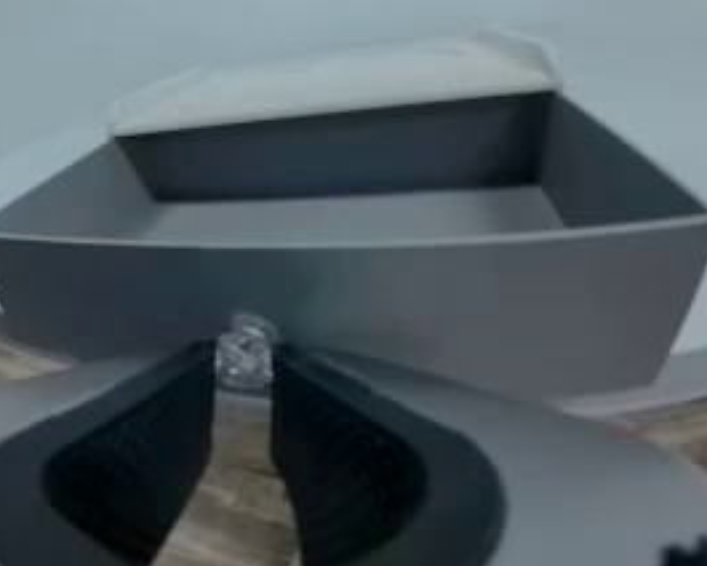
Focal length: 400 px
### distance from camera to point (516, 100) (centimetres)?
16.9

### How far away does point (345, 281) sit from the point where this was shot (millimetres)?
110

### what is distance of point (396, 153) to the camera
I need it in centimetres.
19.1

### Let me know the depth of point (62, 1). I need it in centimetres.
93.7

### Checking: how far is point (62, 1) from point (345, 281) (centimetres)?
162.6

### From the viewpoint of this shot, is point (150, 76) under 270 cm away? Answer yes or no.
yes

